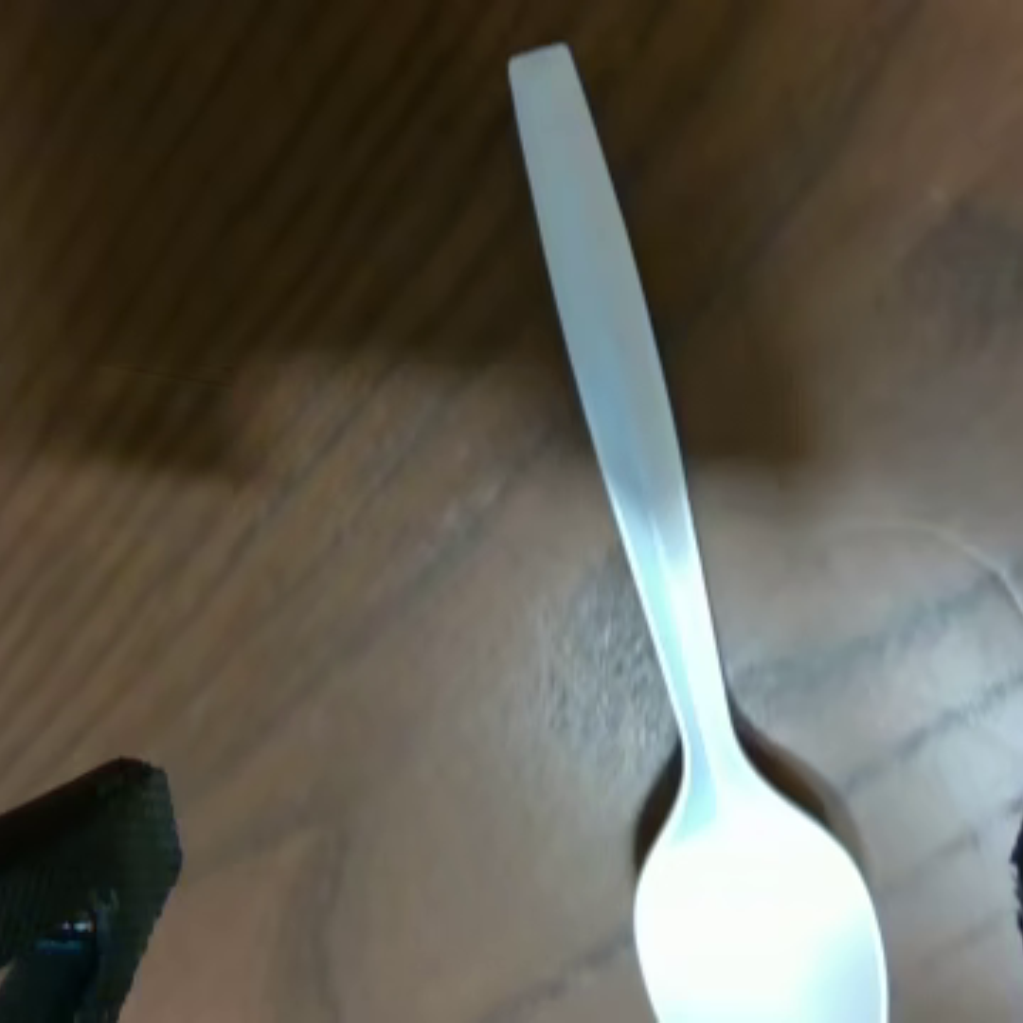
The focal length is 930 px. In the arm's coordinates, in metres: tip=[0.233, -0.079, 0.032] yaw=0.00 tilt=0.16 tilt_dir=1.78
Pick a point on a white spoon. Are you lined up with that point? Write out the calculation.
White spoon: pixel (757, 936)
Spot straight below the gripper: (599, 654)
Gap right in the image ≈ 0.027 m
Gap up in the image ≈ -0.051 m
Image right, in the arm's axes = (cos(yaw), sin(yaw)) = (cos(0.00), sin(0.00)) = (1.000, 0.000)
Image up, in the arm's axes = (-sin(yaw), cos(yaw)) = (0.000, 1.000)
Move = gap right · image right + gap up · image up = 0.027 · (1.000, 0.000) + (-0.051) · (0.000, 1.000) = (0.027, -0.051) m
Target = tip + move = (0.233, -0.079) + (0.027, -0.051) = (0.260, -0.130) m
Length of the move = √(0.027² + (-0.051)²) = 0.058 m
Lined up (within 0.02 m)? 0.058 ≥ 0.02, so no
